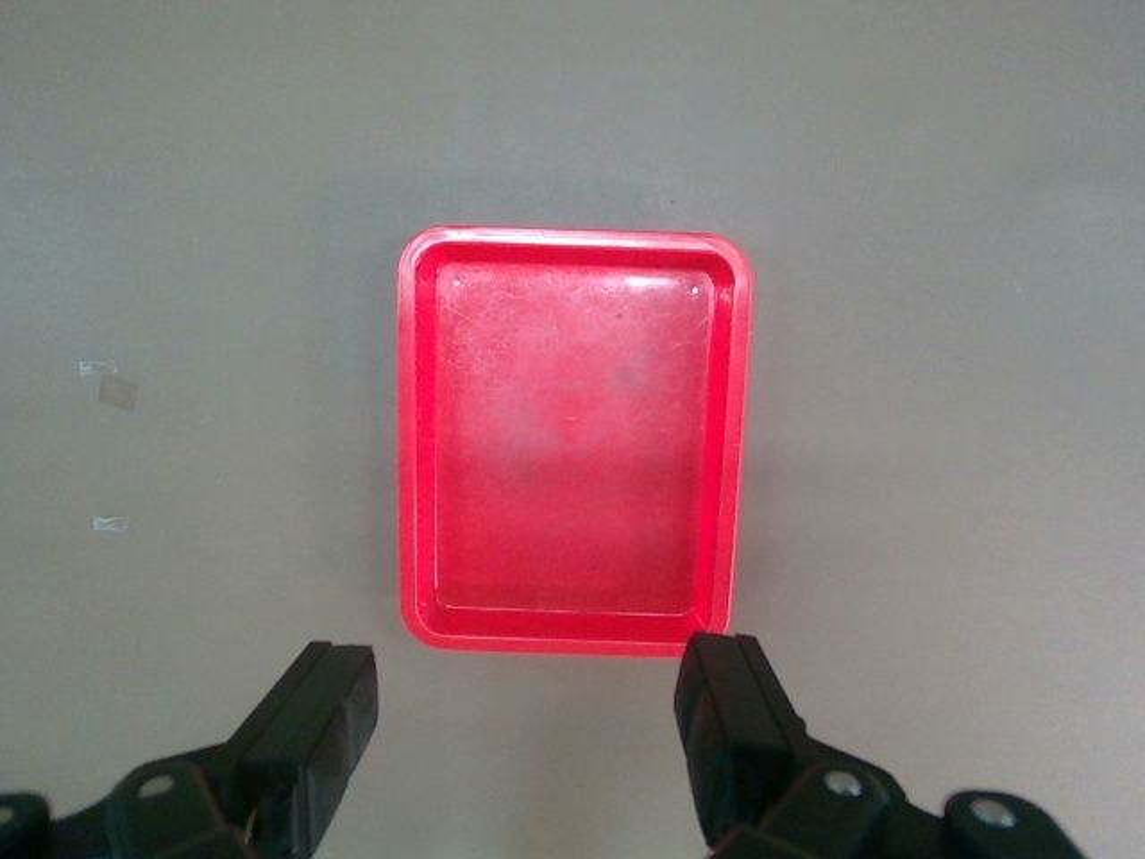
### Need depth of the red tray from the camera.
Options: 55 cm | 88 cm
55 cm

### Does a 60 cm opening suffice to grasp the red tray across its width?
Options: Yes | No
Yes

